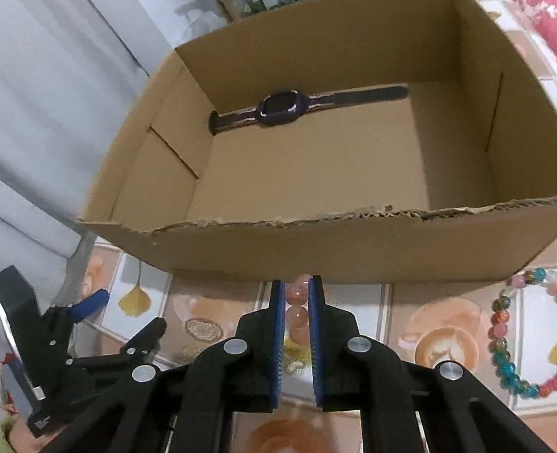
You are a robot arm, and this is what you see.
**Question:** Can the camera see the cardboard box right now? Return a boolean.
**Answer:** true

**Question:** If I'm looking through this camera, how far away is the spot at pixel (342,11)? [cm]
**Answer:** 21.6

**Question:** Do you have the watch in sight? Return a boolean.
**Answer:** true

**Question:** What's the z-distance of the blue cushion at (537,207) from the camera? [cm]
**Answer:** no blue cushion in this image

